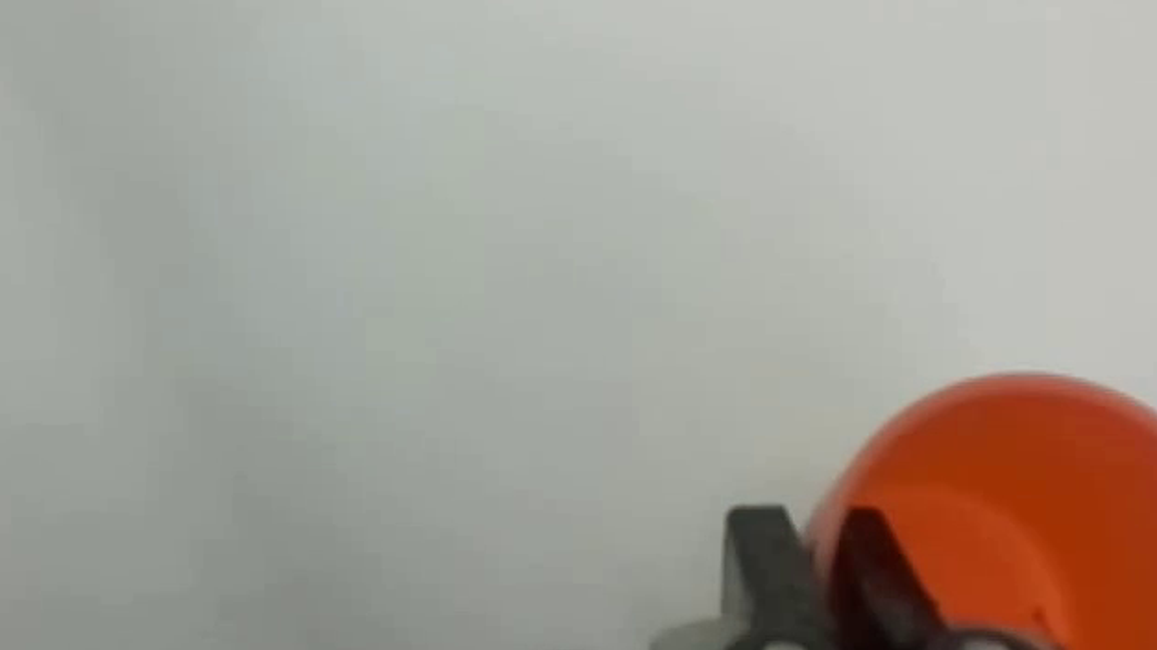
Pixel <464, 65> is 0 inches above the work surface.
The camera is 9 inches above the work surface.
